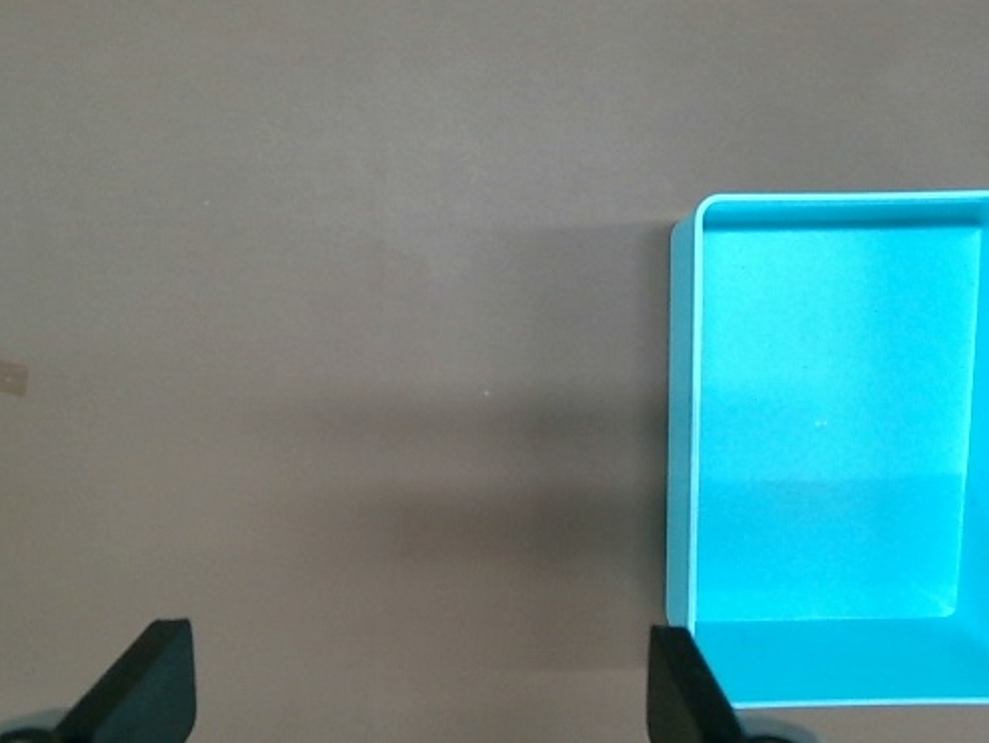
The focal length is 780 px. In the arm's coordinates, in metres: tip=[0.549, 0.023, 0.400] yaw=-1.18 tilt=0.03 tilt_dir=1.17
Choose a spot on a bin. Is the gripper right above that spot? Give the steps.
Bin: pixel (685, 421)
Spot straight below the gripper: (472, 393)
Error right in the picture ≈ 0.140 m
Error up in the picture ≈ -0.012 m
Picture right, in the arm's axes = (cos(yaw), sin(yaw)) = (cos(-1.18), sin(-1.18)) = (0.381, -0.925)
Picture up, in the arm's axes = (-sin(yaw), cos(yaw)) = (0.925, 0.381)
Move = error right · picture right + error up · picture up = 0.140 · (0.381, -0.925) + (-0.012) · (0.925, 0.381) = (0.042, -0.134) m
Target = tip + move = (0.549, 0.023) + (0.042, -0.134) = (0.591, -0.111) m
Distance to move = √(0.042² + (-0.134)²) = 0.140 m
Lined up (within 0.02 m)? 0.140 ≥ 0.02, so no
